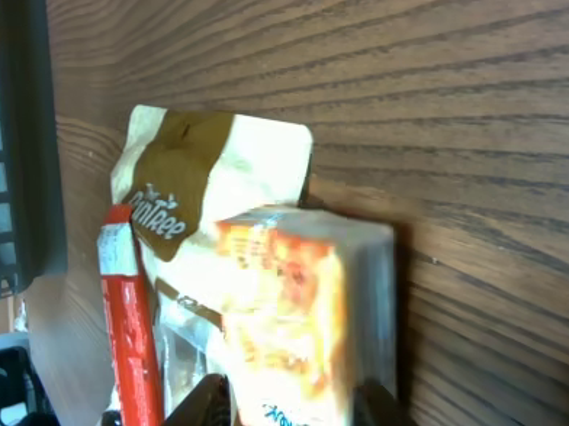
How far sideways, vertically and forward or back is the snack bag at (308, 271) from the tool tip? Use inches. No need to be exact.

0in to the right; 1in up; 1in forward

